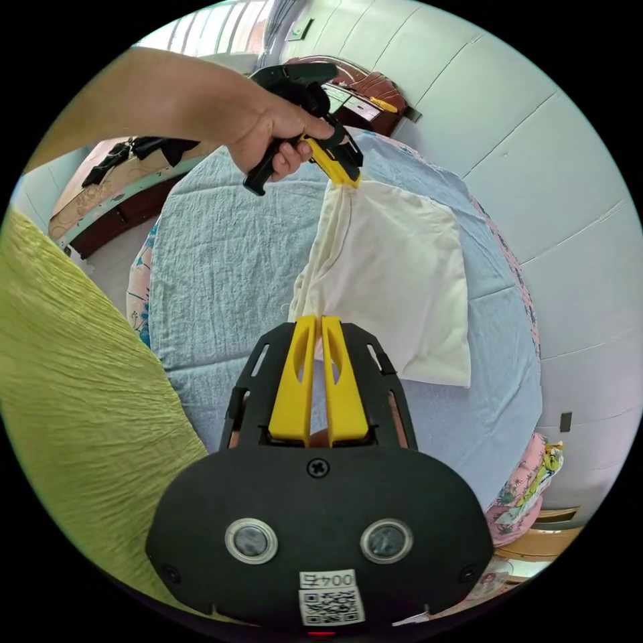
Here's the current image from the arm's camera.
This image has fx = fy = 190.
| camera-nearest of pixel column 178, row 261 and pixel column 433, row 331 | Pixel column 178, row 261. |
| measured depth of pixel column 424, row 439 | 8.2 in. |
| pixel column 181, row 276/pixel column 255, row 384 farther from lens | Pixel column 181, row 276. |
